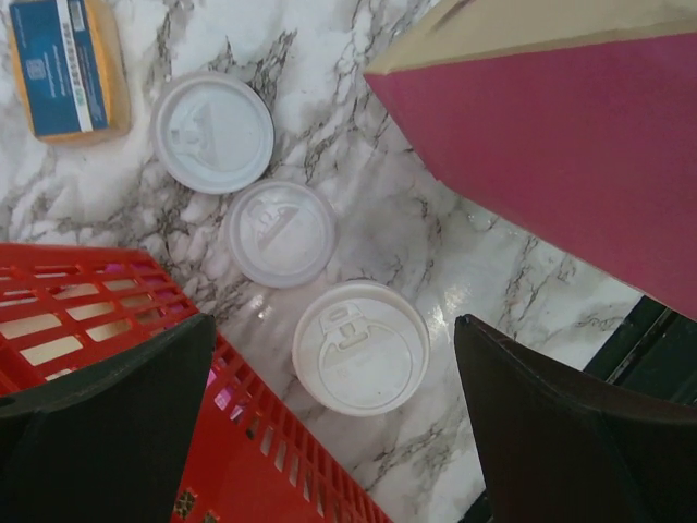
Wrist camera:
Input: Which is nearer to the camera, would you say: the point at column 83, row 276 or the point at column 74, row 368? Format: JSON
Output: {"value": "point at column 74, row 368"}
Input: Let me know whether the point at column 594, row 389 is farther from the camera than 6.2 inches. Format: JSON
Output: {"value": false}
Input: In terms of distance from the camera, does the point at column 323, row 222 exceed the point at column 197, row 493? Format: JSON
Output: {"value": true}
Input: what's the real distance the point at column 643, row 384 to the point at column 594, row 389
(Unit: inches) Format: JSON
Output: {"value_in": 15.3}
